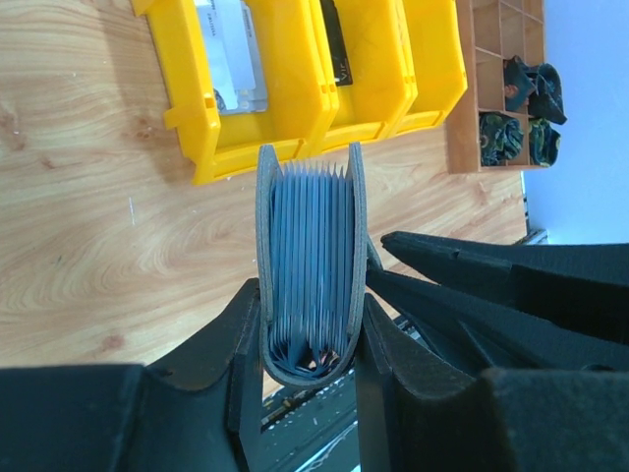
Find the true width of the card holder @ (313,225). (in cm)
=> 3.0 cm
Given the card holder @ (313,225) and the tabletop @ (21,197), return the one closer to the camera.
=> the card holder
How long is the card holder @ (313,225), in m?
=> 0.063 m
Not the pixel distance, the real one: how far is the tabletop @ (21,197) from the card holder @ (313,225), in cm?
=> 26.2 cm
